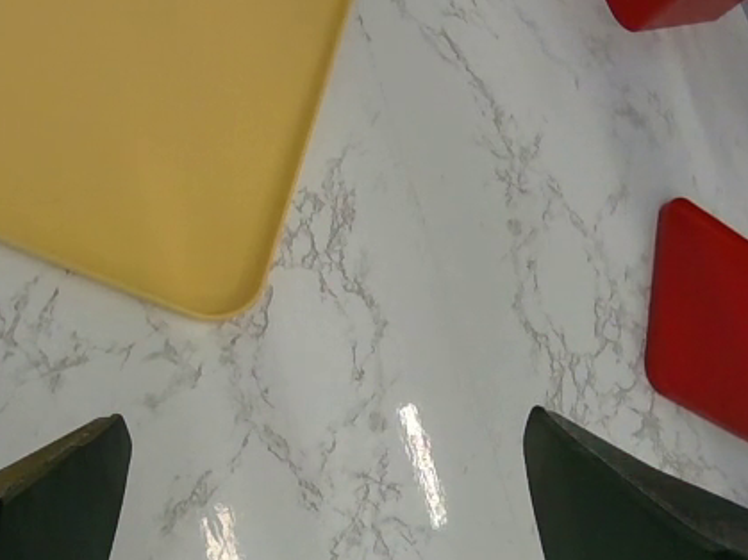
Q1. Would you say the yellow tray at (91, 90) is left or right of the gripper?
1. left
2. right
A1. 1. left

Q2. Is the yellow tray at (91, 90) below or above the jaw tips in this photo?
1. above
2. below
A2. 1. above

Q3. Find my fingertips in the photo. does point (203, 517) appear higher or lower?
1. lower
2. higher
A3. 1. lower

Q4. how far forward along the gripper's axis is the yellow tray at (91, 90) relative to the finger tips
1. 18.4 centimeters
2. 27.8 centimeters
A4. 2. 27.8 centimeters

